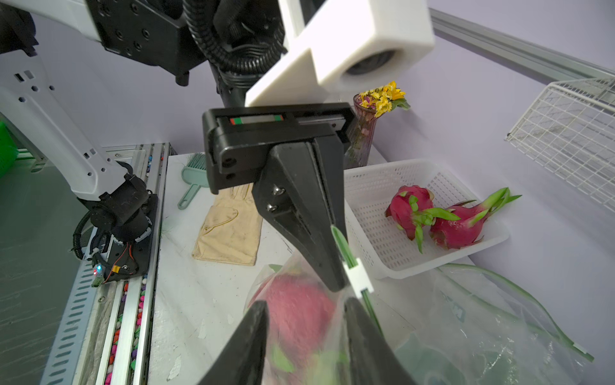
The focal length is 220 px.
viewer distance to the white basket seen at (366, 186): 0.596 m.
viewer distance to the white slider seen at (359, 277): 0.096 m.
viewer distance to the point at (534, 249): 0.447 m.
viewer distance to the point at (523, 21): 0.408 m.
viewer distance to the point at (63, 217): 0.485 m.
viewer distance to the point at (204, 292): 0.419 m.
